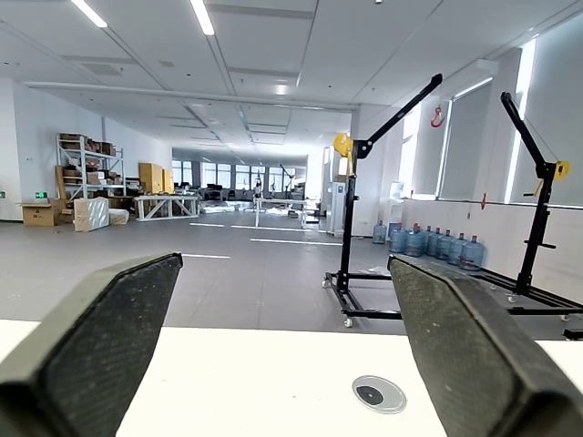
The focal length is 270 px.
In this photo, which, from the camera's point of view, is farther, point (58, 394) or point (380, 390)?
point (380, 390)

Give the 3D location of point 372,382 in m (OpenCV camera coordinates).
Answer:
(0.096, 0.172, 0.331)

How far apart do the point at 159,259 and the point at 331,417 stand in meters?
0.272

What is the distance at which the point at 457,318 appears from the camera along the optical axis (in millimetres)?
63

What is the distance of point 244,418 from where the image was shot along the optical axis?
272 millimetres

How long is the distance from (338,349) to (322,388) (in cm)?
8.4

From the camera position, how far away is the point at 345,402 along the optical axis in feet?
0.977

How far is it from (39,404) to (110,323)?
2.0 centimetres

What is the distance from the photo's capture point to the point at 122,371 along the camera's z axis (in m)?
0.065

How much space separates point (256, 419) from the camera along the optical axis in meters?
0.271

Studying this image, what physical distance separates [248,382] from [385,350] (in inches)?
7.86

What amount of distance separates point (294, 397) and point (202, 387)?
103 millimetres

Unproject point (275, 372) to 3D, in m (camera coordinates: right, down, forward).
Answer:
(-0.020, 0.164, 0.339)

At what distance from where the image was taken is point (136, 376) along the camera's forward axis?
7.1 centimetres

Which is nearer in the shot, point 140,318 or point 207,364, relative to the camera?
point 140,318

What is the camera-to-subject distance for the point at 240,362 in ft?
1.158

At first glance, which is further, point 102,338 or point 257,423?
point 257,423

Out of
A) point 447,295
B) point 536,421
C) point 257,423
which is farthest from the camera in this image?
point 257,423

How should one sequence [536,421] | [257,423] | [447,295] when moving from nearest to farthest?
[536,421] < [447,295] < [257,423]

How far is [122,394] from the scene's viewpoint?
6.4cm

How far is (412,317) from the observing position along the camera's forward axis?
82mm

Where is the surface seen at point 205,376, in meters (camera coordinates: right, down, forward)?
(-0.101, 0.162, 0.326)
